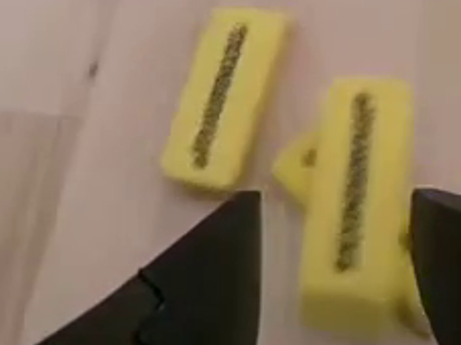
* **width across the yellow eraser at pixel (240, 43) (mm):** 23
